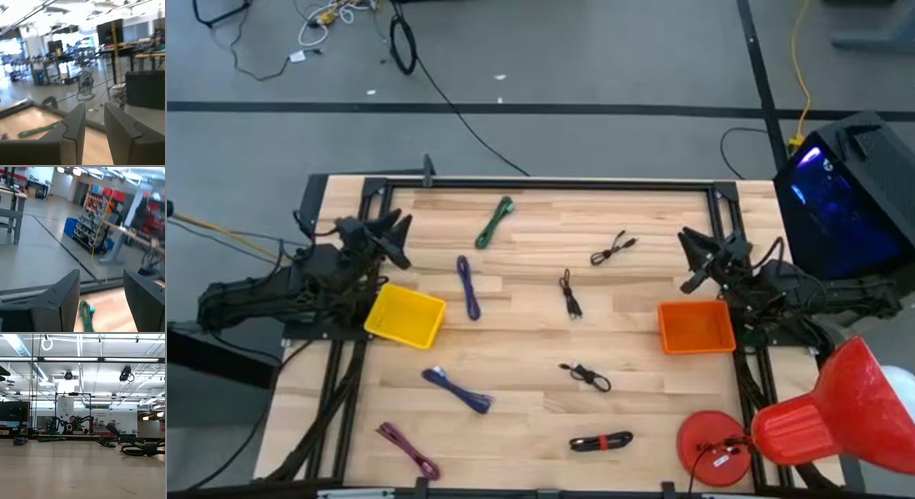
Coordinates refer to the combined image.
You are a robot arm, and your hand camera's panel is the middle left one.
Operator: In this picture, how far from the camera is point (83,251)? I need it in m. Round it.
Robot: 3.30
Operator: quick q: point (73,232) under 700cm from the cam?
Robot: Yep
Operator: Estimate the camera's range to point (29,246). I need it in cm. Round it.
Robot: 271
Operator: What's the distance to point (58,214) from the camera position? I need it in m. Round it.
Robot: 5.35
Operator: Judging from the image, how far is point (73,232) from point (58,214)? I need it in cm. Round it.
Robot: 178
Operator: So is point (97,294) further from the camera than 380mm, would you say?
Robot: Yep
